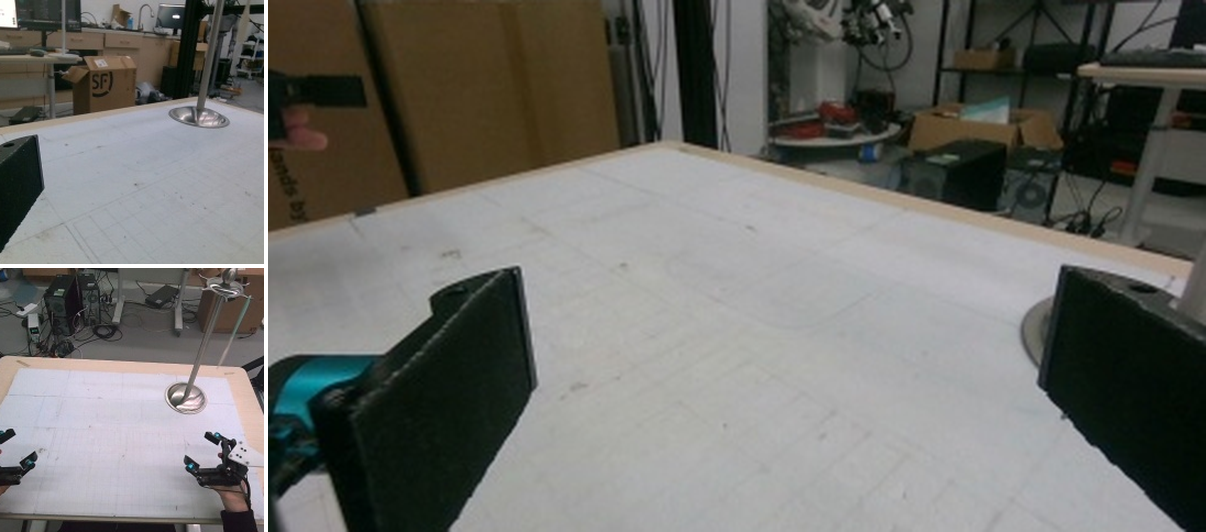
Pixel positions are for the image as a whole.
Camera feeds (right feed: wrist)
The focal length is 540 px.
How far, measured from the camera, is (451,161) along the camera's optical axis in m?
1.772

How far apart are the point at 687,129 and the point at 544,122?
2.146ft

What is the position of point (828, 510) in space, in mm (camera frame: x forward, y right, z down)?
(206, 35, 94)

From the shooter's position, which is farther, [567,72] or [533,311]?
[567,72]

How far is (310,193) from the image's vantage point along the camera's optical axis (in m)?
1.596

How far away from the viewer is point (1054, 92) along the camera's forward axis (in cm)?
281.9

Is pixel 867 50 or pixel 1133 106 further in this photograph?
pixel 867 50

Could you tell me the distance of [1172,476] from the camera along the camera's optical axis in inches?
2.66

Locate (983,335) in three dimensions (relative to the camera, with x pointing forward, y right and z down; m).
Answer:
(0.306, 0.140, 0.040)

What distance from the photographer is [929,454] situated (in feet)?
0.752

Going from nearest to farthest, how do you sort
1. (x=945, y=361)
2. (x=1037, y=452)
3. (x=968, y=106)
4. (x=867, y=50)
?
(x=1037, y=452), (x=945, y=361), (x=968, y=106), (x=867, y=50)

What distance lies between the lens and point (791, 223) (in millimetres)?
478

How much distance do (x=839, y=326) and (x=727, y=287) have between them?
0.088m

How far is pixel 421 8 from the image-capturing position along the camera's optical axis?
159.1cm

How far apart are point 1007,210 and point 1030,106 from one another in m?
1.601

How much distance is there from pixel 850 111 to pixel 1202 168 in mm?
1707

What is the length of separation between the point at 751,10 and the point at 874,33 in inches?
33.26

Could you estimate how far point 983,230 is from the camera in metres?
0.445

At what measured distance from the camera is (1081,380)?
0.267ft

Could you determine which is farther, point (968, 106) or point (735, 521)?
point (968, 106)

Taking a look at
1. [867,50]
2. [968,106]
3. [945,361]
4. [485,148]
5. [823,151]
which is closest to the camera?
[945,361]

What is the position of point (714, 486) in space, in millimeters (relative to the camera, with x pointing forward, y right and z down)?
(218, -9, 90)

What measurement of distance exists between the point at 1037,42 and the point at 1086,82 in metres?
0.384
